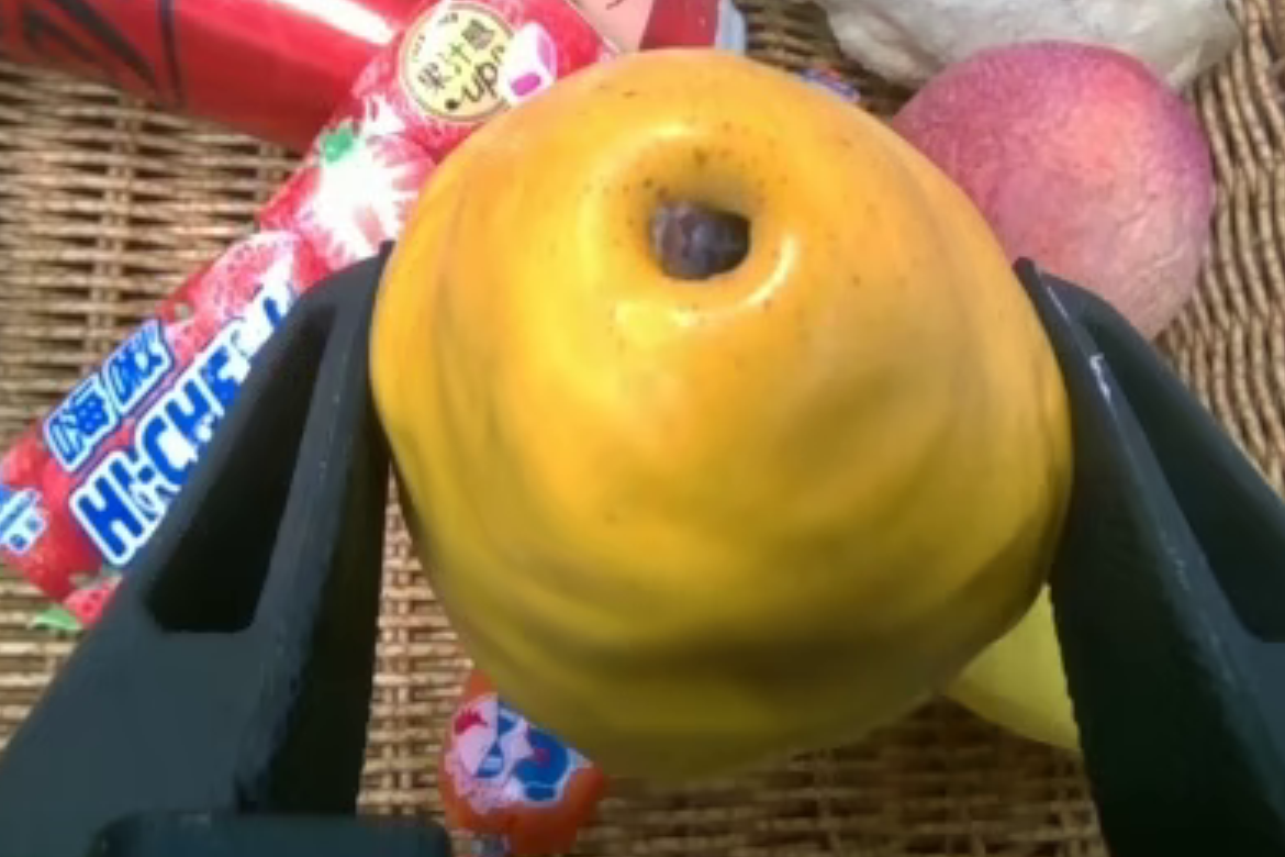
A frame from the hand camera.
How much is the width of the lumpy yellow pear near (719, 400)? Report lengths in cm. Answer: 5.9 centimetres, roughly.
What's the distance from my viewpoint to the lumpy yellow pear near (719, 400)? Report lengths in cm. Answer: About 7.3 centimetres from the camera.
